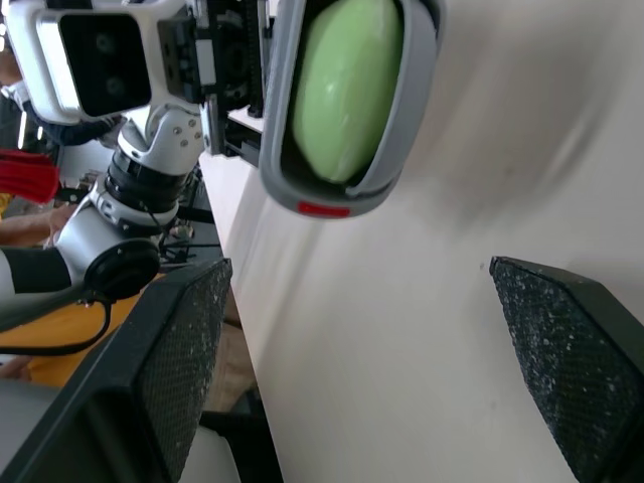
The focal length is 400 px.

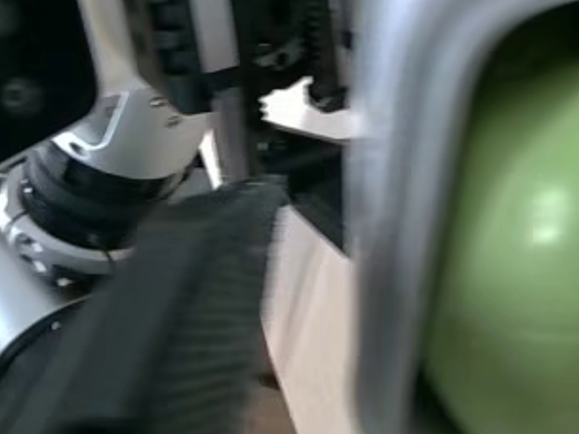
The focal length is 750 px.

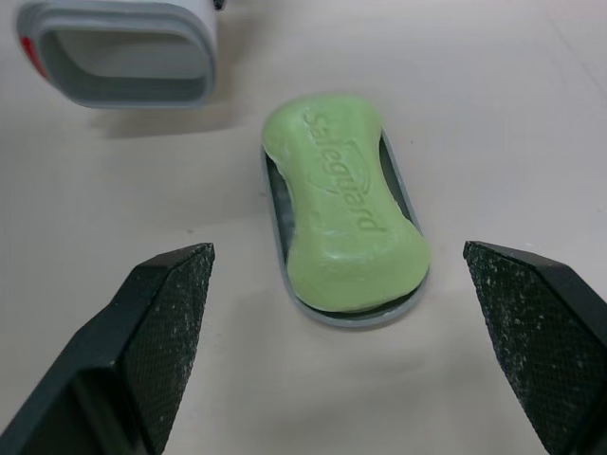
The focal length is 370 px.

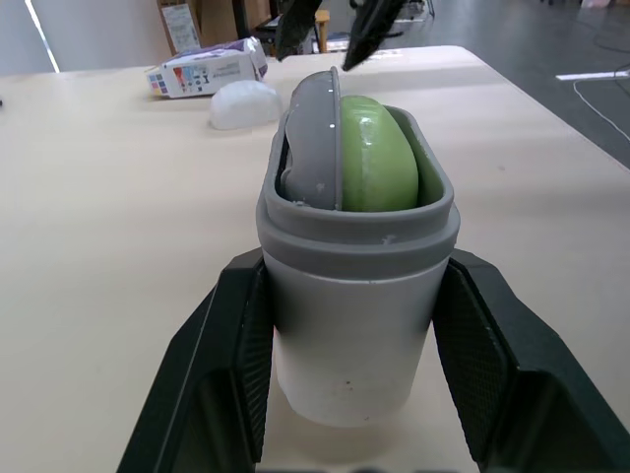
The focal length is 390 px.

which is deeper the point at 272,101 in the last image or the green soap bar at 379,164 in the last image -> point at 272,101 in the last image
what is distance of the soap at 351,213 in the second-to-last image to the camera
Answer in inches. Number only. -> 5.0
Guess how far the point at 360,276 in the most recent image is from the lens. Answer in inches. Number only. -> 2.7
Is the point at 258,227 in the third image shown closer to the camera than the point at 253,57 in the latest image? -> yes
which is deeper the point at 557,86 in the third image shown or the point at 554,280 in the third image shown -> point at 557,86 in the third image shown
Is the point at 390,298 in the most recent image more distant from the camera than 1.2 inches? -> yes
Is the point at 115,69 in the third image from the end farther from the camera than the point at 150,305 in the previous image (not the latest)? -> yes
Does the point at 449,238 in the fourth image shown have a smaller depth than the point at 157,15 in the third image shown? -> yes
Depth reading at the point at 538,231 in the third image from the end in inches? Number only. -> 2.5
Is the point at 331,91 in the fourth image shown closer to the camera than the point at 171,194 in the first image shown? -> yes
